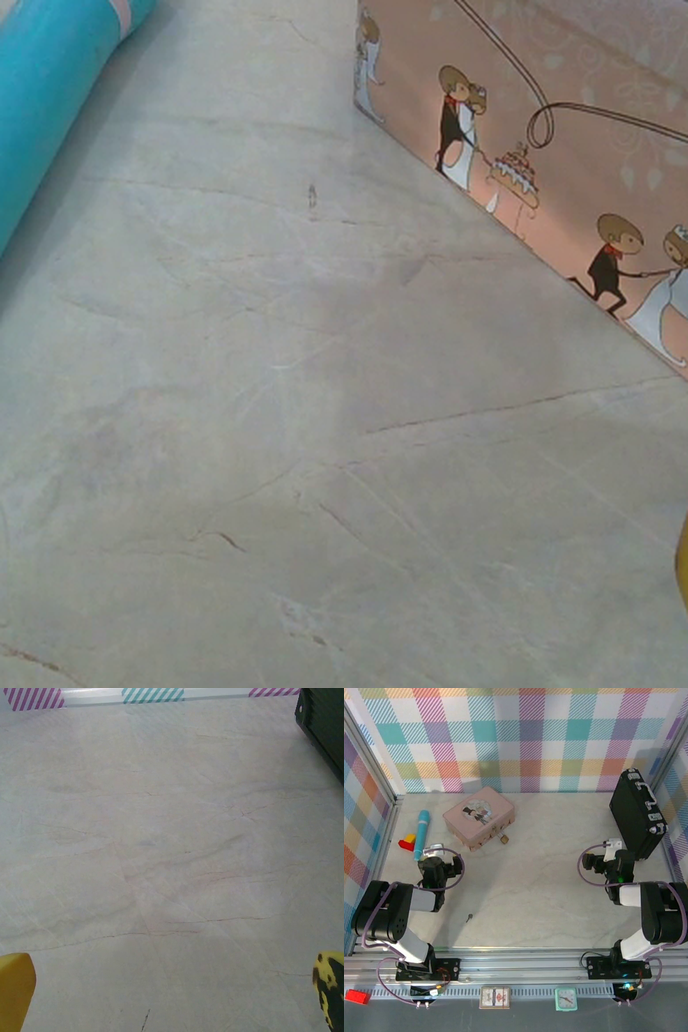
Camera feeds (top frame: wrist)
Compute the left/right, up/down and forward/back components of the move to the pink tin seen at (652, 83), in the hand frame. Use inches.
Answer:
Right by 2.6 in, up by 1.8 in, forward by 3.0 in
